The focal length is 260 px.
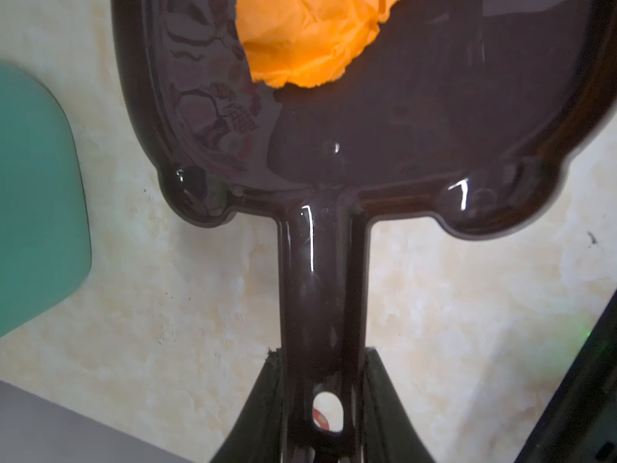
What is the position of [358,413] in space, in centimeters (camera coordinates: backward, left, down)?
(-7.3, -1.4, 4.7)

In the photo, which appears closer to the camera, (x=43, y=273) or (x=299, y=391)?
(x=299, y=391)

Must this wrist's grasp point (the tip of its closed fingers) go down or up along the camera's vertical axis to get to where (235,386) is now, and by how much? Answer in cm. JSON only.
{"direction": "down", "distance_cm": 8.5}

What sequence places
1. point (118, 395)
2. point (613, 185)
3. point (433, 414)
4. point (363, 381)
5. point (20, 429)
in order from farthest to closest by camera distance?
1. point (20, 429)
2. point (118, 395)
3. point (433, 414)
4. point (613, 185)
5. point (363, 381)

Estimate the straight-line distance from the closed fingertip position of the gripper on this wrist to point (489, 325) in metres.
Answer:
0.139

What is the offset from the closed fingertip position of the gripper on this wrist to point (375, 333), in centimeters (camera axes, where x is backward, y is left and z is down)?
(-9.7, -4.8, 2.3)

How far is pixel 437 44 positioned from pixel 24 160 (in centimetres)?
25.7

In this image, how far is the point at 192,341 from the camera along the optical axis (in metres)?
0.241

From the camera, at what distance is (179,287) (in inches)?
8.86

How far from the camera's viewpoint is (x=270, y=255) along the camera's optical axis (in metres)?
0.194

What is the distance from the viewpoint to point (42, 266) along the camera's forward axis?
20.3 centimetres

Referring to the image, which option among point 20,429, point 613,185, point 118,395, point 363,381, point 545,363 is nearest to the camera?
point 363,381

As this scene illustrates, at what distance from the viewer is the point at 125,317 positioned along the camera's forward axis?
9.97 inches

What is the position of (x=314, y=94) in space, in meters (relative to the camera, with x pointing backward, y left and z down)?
(-0.085, -0.002, -0.043)

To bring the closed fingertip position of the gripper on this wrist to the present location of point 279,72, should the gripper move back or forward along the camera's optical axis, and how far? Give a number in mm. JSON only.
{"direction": "back", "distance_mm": 18}

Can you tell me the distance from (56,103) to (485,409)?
385 millimetres

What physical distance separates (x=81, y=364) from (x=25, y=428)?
17.8 centimetres

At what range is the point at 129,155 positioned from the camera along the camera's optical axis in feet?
0.646

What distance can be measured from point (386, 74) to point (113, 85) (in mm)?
197

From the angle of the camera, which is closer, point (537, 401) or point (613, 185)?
point (613, 185)

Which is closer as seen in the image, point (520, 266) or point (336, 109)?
point (336, 109)

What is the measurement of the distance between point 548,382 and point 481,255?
0.104 m

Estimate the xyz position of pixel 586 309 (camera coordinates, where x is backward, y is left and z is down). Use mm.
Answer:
(-154, -171, 45)

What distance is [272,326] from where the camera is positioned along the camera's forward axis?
21.4 cm

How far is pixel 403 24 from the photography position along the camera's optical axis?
0.077 metres

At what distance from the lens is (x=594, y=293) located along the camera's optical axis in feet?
0.494

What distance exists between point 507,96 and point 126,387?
0.382 meters
